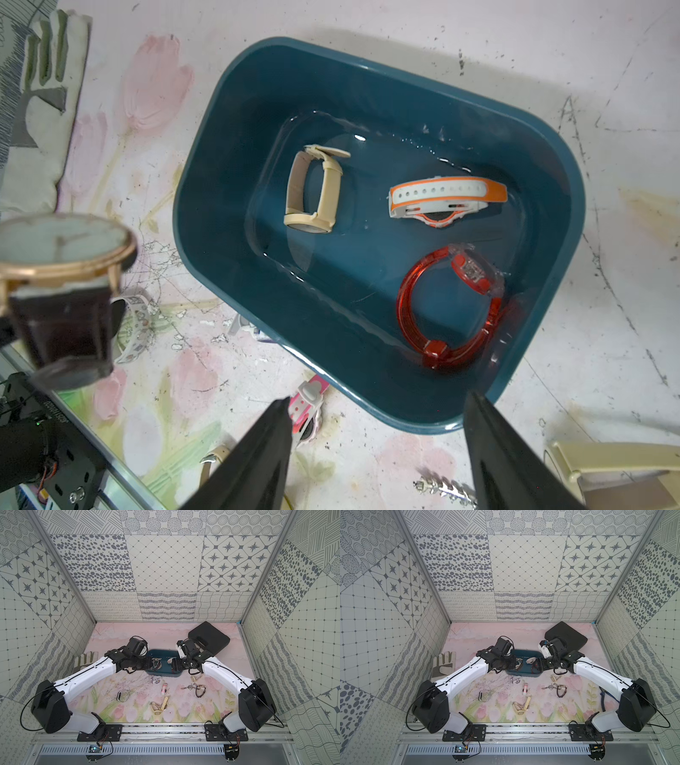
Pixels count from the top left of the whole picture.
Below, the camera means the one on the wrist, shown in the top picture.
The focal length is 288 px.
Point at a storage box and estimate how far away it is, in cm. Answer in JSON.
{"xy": [213, 185], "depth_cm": 22.9}
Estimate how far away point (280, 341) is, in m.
0.171
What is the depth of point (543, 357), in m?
0.187
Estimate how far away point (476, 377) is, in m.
0.157
